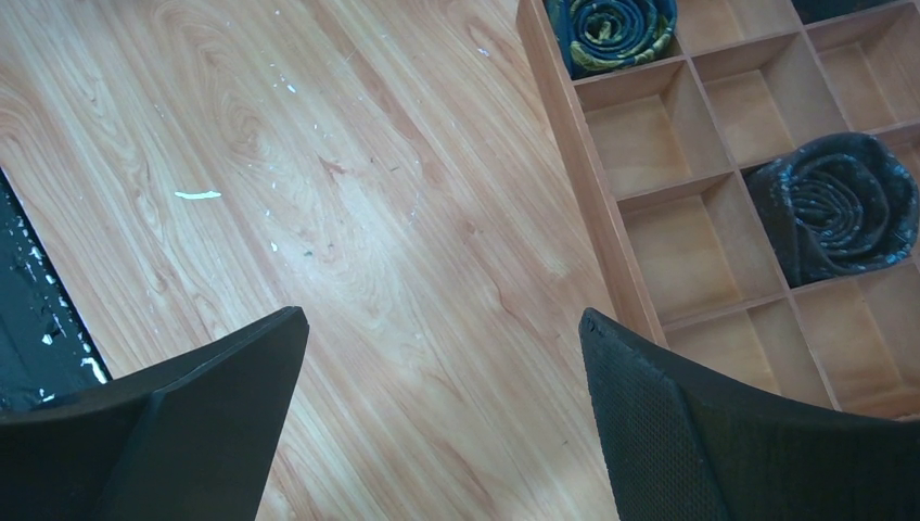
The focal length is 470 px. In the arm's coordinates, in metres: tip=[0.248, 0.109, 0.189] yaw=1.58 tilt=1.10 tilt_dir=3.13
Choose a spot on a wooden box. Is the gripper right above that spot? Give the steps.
Wooden box: at (765, 81)
Spot straight below the gripper: (437, 346)
Error right in the picture: about 0.251 m
Error up in the picture: about 0.200 m
Picture right, in the arm's axes = (cos(yaw), sin(yaw)) = (cos(1.58), sin(1.58)) = (-0.009, 1.000)
Picture up, in the arm's axes = (-sin(yaw), cos(yaw)) = (-1.000, -0.009)
Move = error right * picture right + error up * picture up = 0.251 * (-0.009, 1.000) + 0.200 * (-1.000, -0.009) = (-0.202, 0.249) m
Target = tip + move = (0.248, 0.109) + (-0.202, 0.249) = (0.046, 0.358) m
Distance to move = sqrt((-0.202)^2 + 0.249^2) = 0.321 m
Lined up (within 0.02 m)? 0.321 >= 0.02, so no
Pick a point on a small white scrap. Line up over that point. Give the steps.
Small white scrap: at (208, 194)
Spot straight below the gripper: (437, 346)
Error right in the picture: about -0.169 m
Error up in the picture: about 0.110 m
Picture right, in the arm's axes = (cos(yaw), sin(yaw)) = (cos(1.58), sin(1.58)) = (-0.009, 1.000)
Picture up, in the arm's axes = (-sin(yaw), cos(yaw)) = (-1.000, -0.009)
Move = error right * picture right + error up * picture up = -0.169 * (-0.009, 1.000) + 0.110 * (-1.000, -0.009) = (-0.108, -0.170) m
Target = tip + move = (0.248, 0.109) + (-0.108, -0.170) = (0.140, -0.061) m
Distance to move = sqrt((-0.108)^2 + (-0.170)^2) = 0.201 m
Lined up before the move (within 0.02 m)? 0.201 >= 0.02, so no
